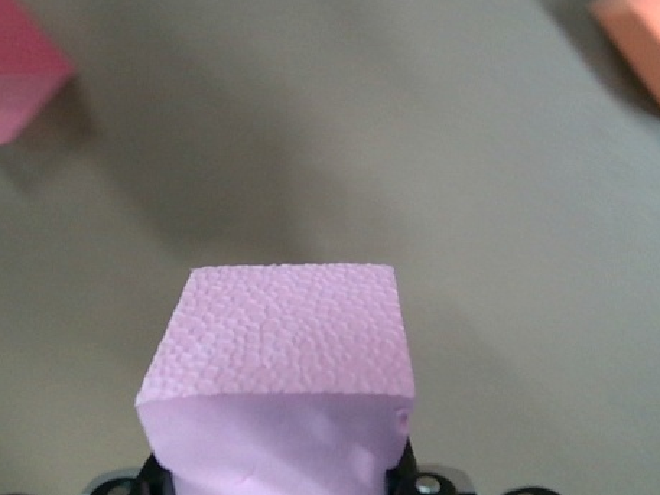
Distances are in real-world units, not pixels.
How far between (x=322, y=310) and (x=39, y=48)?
20.7 cm

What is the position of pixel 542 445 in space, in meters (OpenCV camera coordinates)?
(0.107, 0.100, 0.284)

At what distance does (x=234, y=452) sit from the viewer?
0.400ft

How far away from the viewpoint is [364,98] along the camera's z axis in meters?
0.242

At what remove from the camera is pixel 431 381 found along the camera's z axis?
284 mm

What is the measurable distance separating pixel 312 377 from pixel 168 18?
196 millimetres

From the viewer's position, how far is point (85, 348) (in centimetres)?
32.3

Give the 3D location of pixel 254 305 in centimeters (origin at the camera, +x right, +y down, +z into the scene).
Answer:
(-1.9, 1.5, 14.4)

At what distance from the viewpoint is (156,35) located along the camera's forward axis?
0.252 m

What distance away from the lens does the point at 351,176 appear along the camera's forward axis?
0.839 feet

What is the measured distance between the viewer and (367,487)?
0.407 ft

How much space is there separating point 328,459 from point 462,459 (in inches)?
7.84

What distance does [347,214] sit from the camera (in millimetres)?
262

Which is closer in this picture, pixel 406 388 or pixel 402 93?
pixel 406 388

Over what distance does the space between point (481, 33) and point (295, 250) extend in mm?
128

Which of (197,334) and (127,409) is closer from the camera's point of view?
(197,334)

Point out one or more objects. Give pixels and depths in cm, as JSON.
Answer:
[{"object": "pink block", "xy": [279, 417], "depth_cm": 11.8}]

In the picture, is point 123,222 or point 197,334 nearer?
point 197,334
